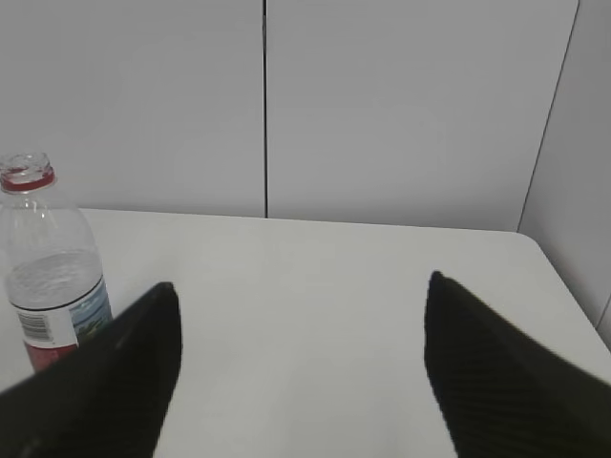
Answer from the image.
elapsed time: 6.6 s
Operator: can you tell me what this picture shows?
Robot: a mostly empty white table with a clear plastic bottle on the left, plain pale panels behind it, and two blurry dark gripper fingers in front.
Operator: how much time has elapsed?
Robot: 6.6 seconds
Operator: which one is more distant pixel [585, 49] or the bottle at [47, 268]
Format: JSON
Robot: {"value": "pixel [585, 49]"}
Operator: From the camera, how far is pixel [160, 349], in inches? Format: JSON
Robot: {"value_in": 4.1}
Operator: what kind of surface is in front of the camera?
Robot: a plain white tabletop
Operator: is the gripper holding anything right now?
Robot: no, there's nothing between its two dark fingers.
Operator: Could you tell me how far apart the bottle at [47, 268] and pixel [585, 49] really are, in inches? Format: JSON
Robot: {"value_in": 24.2}
